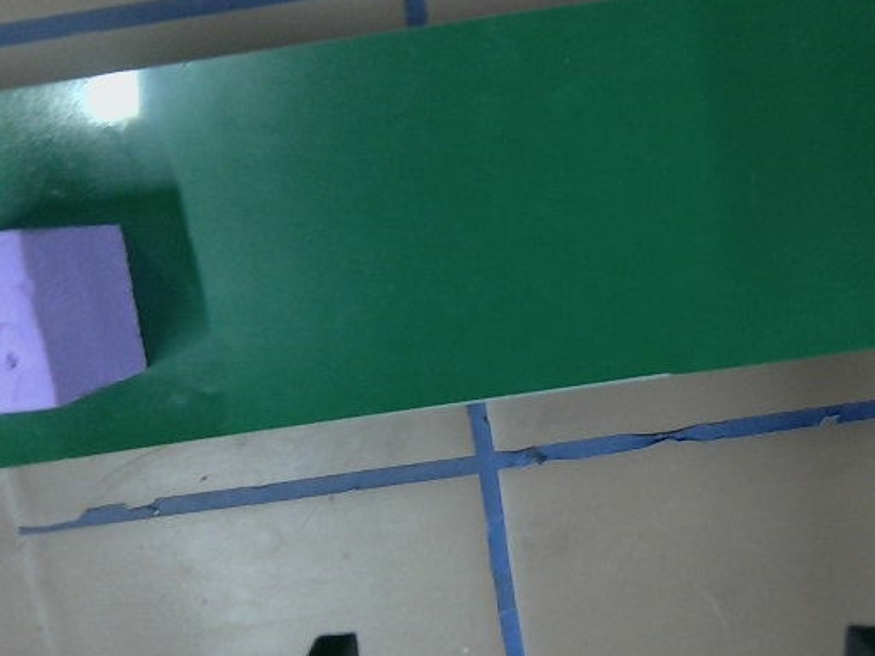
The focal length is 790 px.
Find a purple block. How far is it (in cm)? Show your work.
Location: (64, 337)
Endpoints: (56, 230), (67, 402)
Size in the image = √((67 - 56)² + (402 - 230)²) = 172 px
Actual size ≈ 6.3 cm
Depth = focal length × actual size / size in the image = 790 × 6.3 / 172 = 28.9 cm
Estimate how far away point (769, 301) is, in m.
0.326
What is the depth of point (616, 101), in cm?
31.1
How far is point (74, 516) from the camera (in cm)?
41.8
